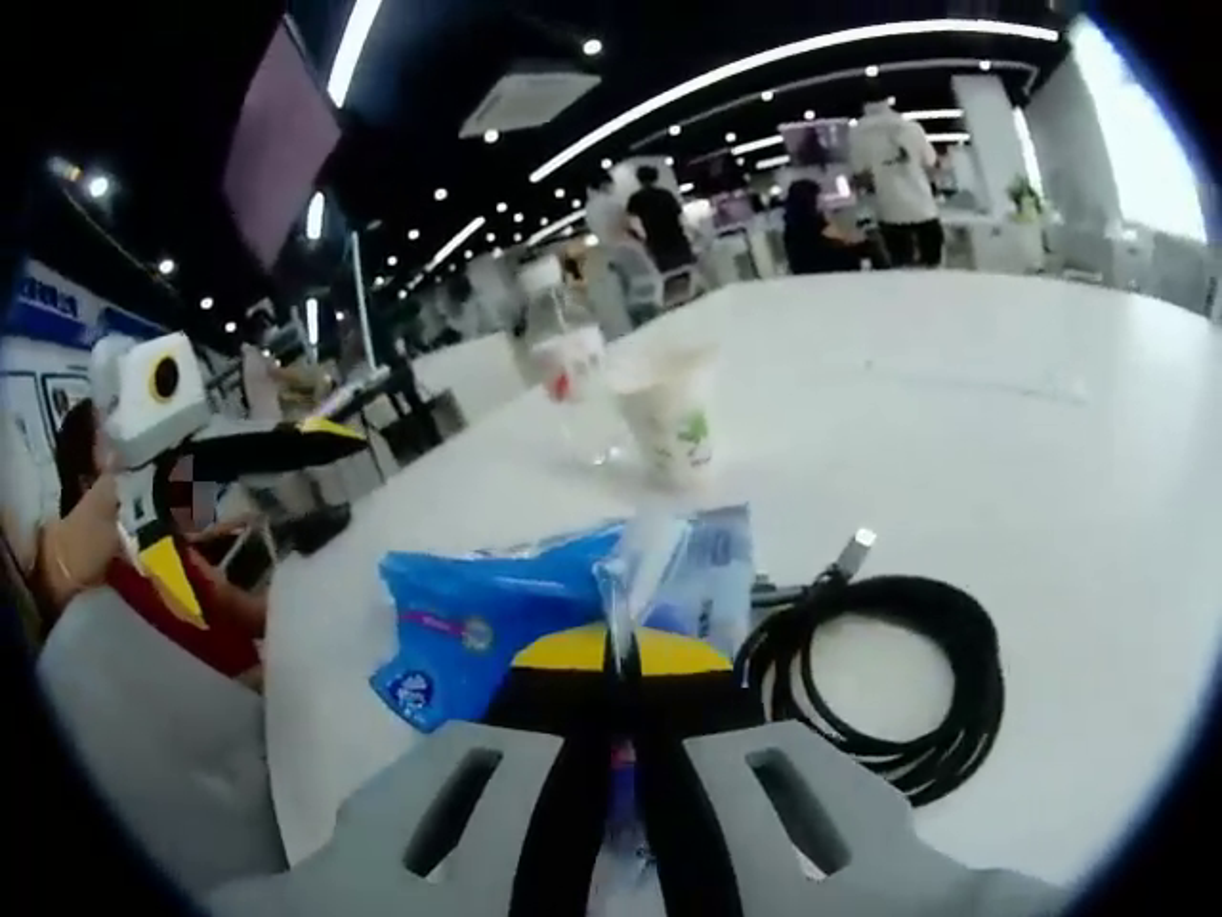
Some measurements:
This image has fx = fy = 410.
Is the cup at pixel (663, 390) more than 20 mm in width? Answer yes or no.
yes
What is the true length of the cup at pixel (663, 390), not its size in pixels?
Best guess, 93 mm.
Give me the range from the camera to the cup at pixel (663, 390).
It's roughly 243 mm from the lens.
